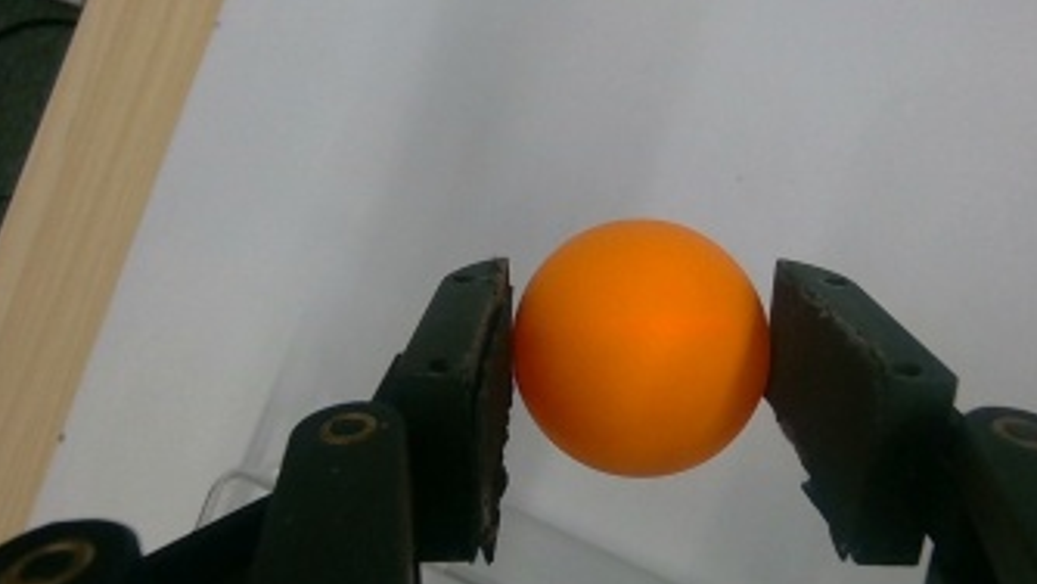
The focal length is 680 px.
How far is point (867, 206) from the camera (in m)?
0.252
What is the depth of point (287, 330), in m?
0.290
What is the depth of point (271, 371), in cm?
29.0
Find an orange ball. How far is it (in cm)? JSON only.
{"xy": [641, 321], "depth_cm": 8.0}
